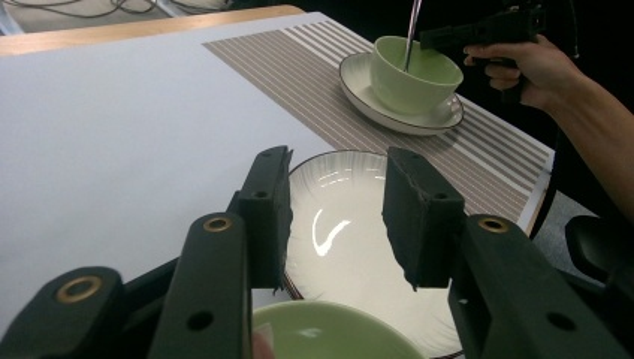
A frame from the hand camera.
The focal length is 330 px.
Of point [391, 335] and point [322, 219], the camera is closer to point [391, 335].
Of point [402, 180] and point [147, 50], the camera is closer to point [402, 180].
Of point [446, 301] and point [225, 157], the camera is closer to point [446, 301].
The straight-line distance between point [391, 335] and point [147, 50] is 43cm.
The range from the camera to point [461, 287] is 7cm.
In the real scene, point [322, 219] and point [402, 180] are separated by 19cm, point to point.
